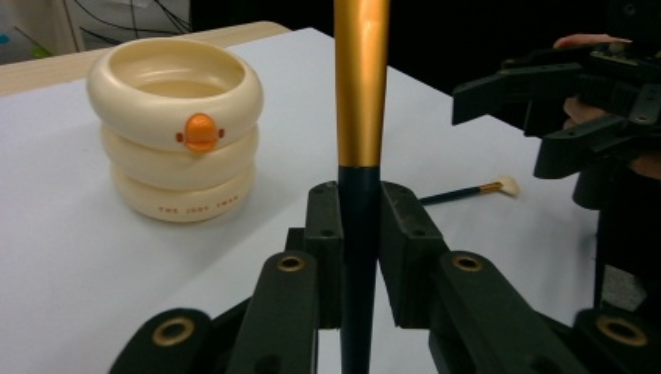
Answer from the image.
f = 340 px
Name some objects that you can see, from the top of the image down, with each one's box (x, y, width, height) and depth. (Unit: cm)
1. cream ribbed cup: [87, 37, 176, 184]; 18.5 cm
2. small makeup brush: [419, 176, 100, 30]; 36.8 cm

